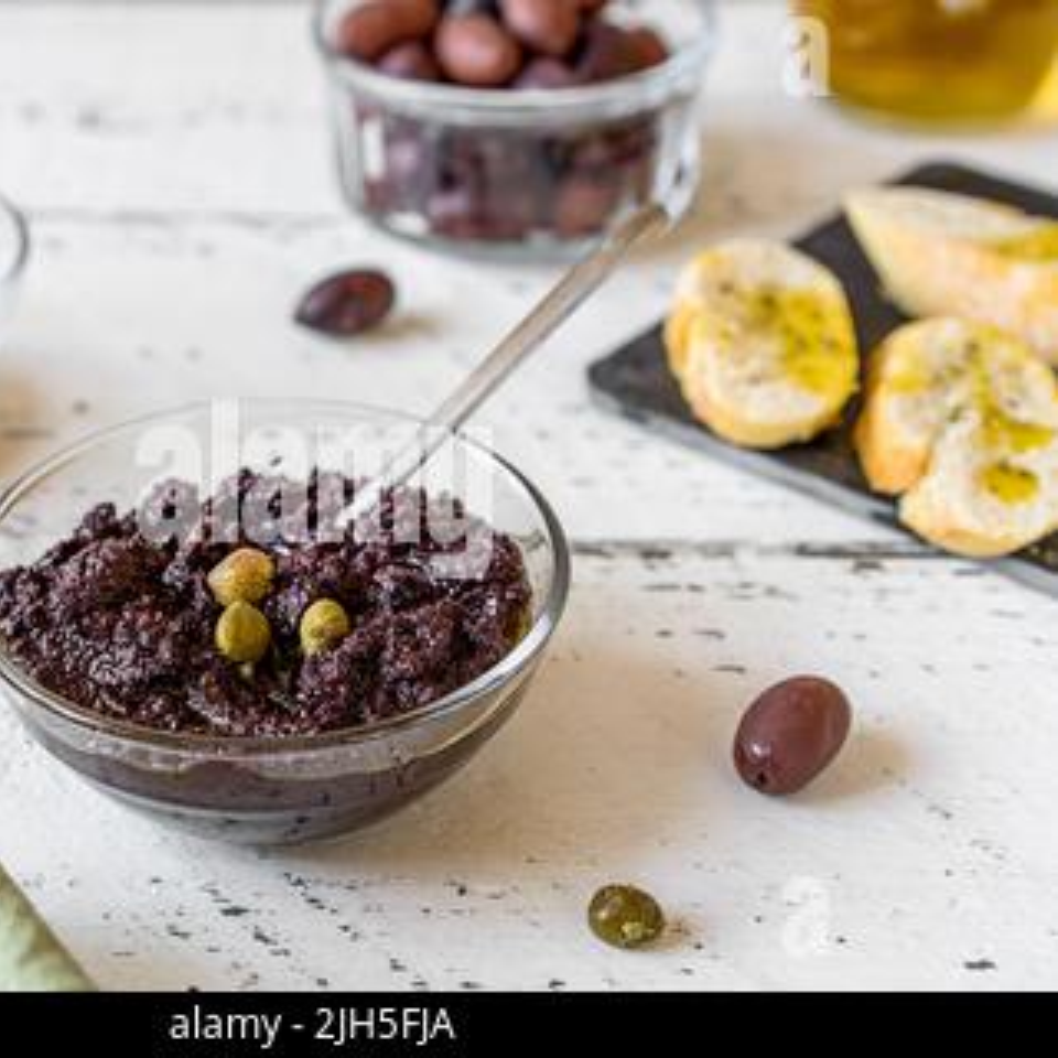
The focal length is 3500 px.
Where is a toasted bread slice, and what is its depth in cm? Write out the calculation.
Location: (762, 342)
Edge pixels: (725, 243), (798, 441)
Size in the image = sqrt((798 - 725)^2 + (441 - 243)^2) = 211 px
Physical size: about 4.7 cm
Distance from the camera = focal length * physical size / size in the image = 3500 * 4.7 / 211 = 78.0 cm
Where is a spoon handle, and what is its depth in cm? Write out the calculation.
Location: (510, 352)
Edge pixels: (348, 517), (656, 206)
Size in the image = sqrt((656 - 348)^2 + (517 - 206)^2) = 438 px
Physical size: about 8.9 cm
Distance from the camera = focal length * physical size / size in the image = 3500 * 8.9 / 438 = 71.1 cm
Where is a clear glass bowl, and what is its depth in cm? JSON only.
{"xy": [262, 765], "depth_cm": 61.9}
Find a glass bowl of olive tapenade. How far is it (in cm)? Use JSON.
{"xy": [262, 613], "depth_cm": 64.2}
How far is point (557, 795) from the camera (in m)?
0.672
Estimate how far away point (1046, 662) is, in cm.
70.7
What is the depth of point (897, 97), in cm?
93.0
